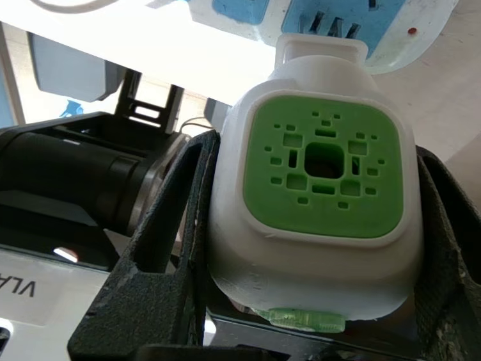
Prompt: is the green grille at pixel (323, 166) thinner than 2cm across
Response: No

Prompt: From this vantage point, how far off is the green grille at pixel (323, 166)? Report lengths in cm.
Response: 10.9

